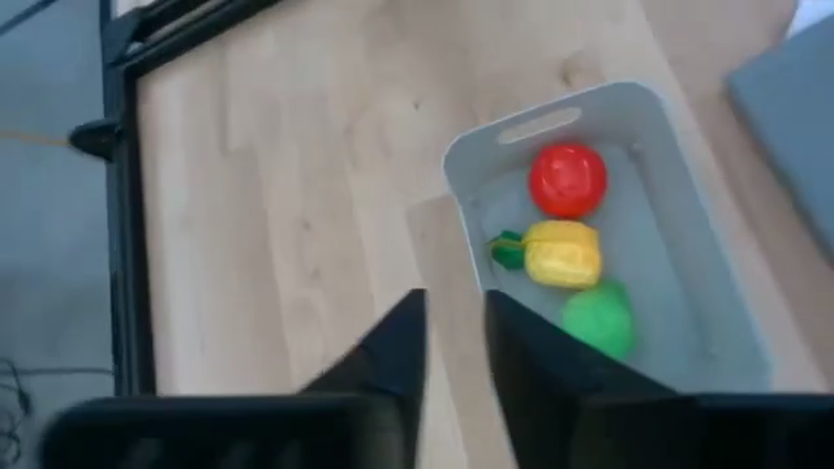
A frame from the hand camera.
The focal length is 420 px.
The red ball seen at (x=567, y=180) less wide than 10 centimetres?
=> Yes.
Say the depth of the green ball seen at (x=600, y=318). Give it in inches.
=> It's 10.2 inches away.
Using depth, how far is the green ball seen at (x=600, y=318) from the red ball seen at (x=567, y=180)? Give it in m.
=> Roughly 0.093 metres.
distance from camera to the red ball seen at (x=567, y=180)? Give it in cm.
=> The red ball seen at (x=567, y=180) sits about 28.5 centimetres away.
